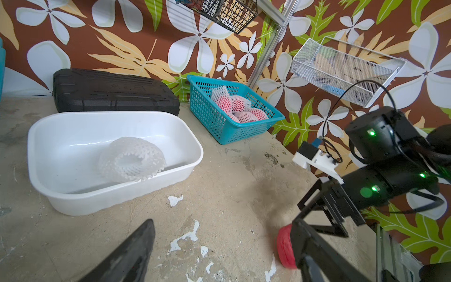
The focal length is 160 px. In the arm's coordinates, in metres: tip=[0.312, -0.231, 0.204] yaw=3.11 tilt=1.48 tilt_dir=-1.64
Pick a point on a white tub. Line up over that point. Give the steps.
White tub: at (61, 195)
Where the gripper would land: below the picture
Gap right in the picture: about -0.147 m
Gap up in the picture: about 0.064 m
Picture right, in the arm's axes = (cos(yaw), sin(yaw)) = (cos(3.11), sin(3.11)) = (-1.000, 0.032)
Picture up, in the arm's axes = (-sin(yaw), cos(yaw)) = (-0.032, -1.000)
Move = gap right * picture right + gap up * picture up = -0.147 * (-1.000, 0.032) + 0.064 * (-0.032, -1.000) = (0.145, -0.069) m
New position = tip + move = (0.312, -0.231) + (0.145, -0.069) = (0.457, -0.300) m
Length of the move = sqrt(0.145^2 + (-0.069)^2) = 0.161 m
Lined up already (within 0.02 m)? 0.161 >= 0.02, so no
